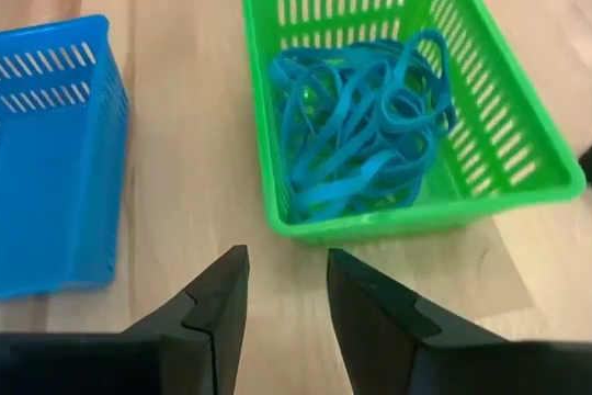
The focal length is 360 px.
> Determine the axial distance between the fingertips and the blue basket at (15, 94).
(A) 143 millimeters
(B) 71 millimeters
(A)
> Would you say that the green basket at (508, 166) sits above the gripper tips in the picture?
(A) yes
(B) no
(A)
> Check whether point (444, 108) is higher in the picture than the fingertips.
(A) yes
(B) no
(A)
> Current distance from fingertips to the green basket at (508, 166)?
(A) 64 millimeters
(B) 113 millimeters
(B)
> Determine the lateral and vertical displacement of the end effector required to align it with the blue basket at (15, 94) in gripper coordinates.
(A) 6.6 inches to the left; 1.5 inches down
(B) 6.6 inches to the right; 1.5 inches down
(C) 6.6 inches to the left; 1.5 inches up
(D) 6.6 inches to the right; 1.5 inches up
(C)
